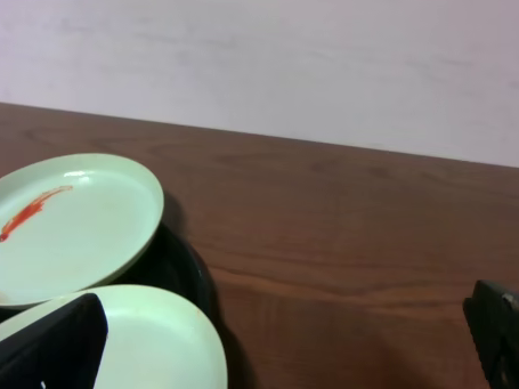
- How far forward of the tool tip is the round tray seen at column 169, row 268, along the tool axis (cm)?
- 18.8 cm
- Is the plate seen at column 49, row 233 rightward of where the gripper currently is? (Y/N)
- N
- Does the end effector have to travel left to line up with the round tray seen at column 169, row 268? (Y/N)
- Y
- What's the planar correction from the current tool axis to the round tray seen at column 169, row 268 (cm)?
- 9.4 cm left, 13.0 cm down
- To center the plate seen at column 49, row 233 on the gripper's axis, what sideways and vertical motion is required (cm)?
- 21.1 cm left, 11.3 cm down
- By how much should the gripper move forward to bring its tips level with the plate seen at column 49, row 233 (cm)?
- 21.6 cm
